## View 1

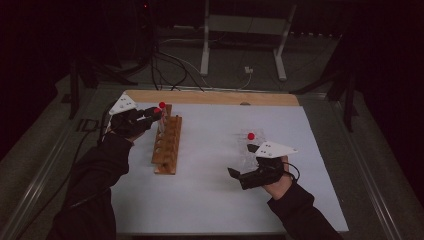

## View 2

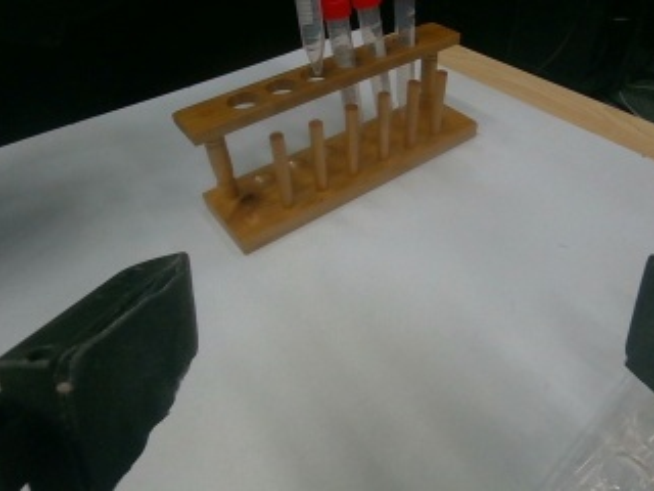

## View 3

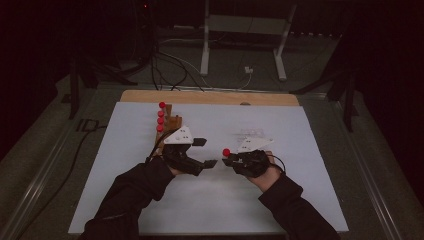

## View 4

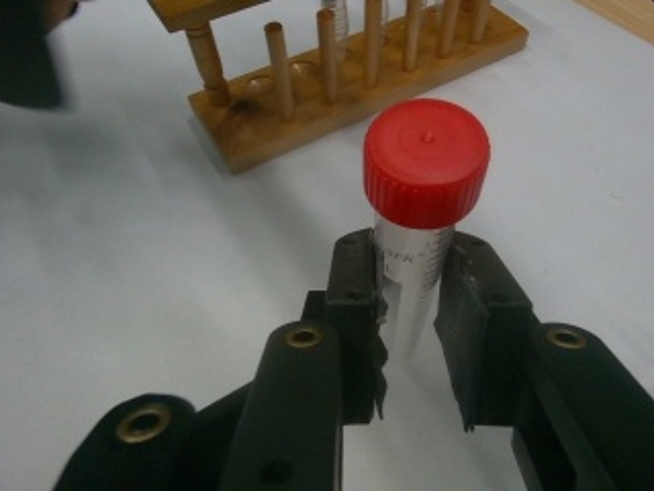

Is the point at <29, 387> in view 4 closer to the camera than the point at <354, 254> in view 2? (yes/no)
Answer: Yes.
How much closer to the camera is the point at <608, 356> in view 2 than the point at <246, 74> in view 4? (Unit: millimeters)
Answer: 61
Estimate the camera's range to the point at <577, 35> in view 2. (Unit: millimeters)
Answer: 1326
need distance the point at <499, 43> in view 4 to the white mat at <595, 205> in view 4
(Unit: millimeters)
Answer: 140
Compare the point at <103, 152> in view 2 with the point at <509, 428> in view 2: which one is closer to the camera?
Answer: point at <509, 428> in view 2
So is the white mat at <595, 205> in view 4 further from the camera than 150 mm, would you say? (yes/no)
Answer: Yes.
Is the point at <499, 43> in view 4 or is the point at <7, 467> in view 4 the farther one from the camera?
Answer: point at <499, 43> in view 4
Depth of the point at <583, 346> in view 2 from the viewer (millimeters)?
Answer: 246
